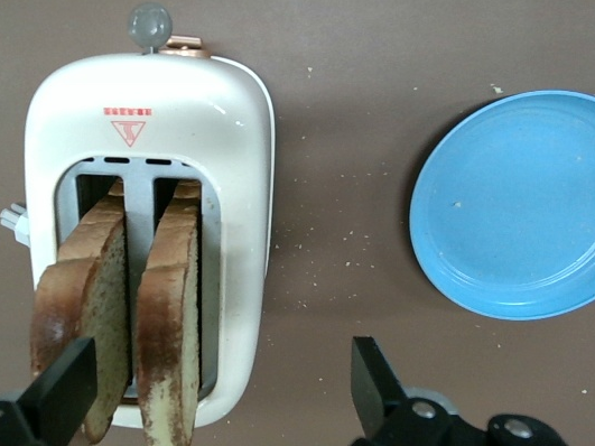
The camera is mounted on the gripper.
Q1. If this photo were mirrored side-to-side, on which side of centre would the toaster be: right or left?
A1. right

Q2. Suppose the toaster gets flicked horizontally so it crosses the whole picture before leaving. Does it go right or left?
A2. right

